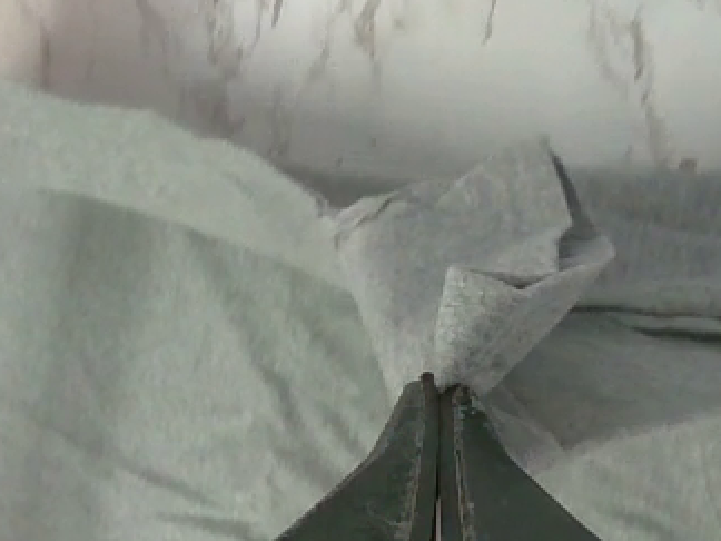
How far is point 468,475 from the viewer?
0.327 ft

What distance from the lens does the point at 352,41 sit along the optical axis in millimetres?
466

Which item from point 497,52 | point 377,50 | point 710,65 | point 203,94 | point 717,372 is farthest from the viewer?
point 203,94

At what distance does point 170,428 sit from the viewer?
536 millimetres

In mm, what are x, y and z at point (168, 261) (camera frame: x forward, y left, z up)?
(539, 114, 5)

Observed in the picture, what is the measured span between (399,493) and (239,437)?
42.1cm

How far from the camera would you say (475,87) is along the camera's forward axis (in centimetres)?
42.3

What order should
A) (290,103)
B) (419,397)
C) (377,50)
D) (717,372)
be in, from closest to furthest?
(419,397), (717,372), (377,50), (290,103)

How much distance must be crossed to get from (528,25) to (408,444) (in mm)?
334

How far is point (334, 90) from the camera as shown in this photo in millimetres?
471

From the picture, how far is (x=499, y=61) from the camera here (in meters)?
0.415

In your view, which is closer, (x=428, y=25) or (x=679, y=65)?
(x=679, y=65)

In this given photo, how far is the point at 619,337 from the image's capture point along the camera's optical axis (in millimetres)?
339

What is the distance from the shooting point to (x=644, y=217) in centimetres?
37.1

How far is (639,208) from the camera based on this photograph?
0.372m

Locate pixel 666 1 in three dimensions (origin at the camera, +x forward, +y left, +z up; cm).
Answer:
(36.9, -13.4, 11.8)

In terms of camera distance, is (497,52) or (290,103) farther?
(290,103)

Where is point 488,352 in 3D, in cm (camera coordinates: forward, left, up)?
(14.8, -2.2, -1.4)

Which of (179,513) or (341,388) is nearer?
(341,388)

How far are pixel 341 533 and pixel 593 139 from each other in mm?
332

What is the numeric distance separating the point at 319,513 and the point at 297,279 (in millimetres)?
391

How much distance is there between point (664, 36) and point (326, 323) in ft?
0.733

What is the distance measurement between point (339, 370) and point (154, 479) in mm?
157
